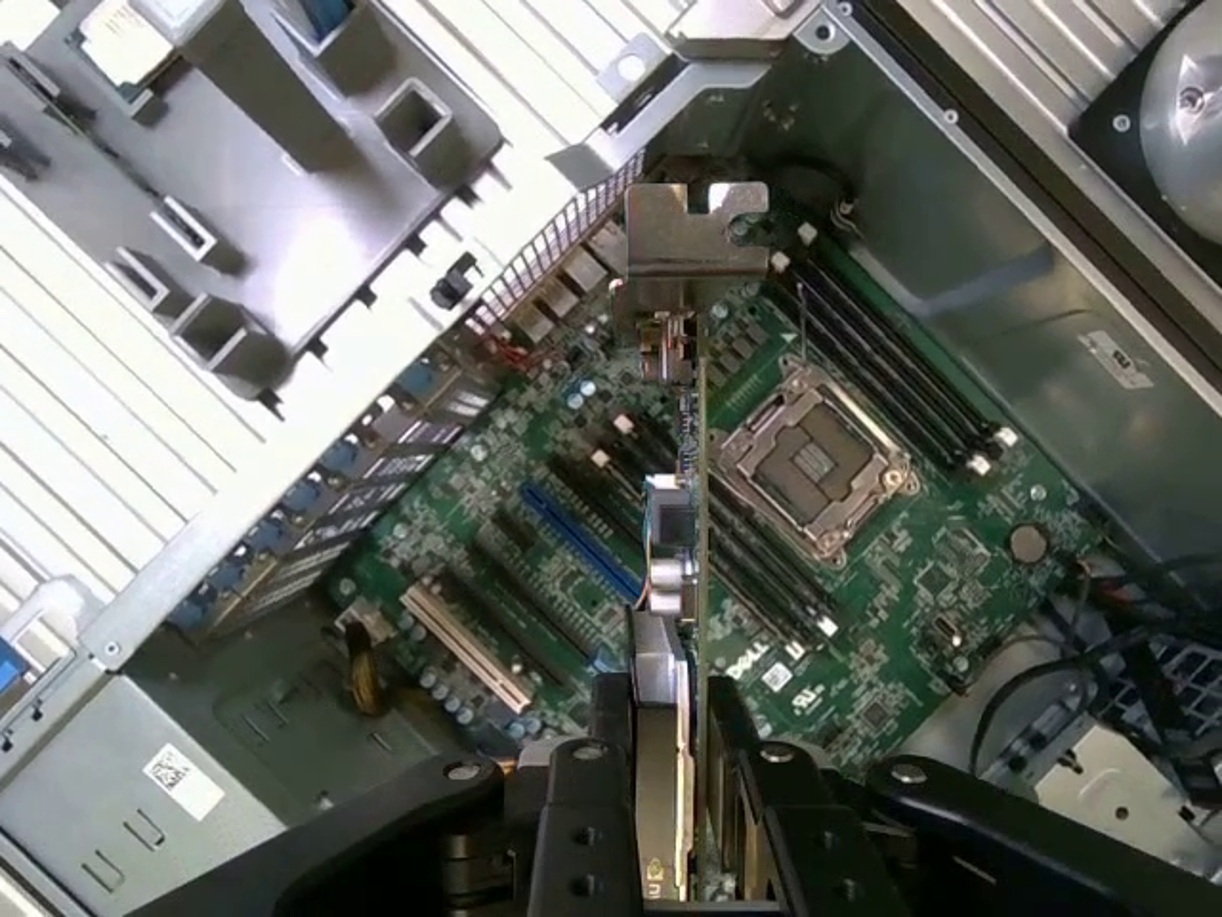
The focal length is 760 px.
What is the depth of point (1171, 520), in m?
0.350
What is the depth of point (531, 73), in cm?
41.1
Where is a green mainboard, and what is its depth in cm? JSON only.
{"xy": [930, 558], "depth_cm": 40.0}
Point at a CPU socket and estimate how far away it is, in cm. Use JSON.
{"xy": [808, 459], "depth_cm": 39.6}
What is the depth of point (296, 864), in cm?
8.7
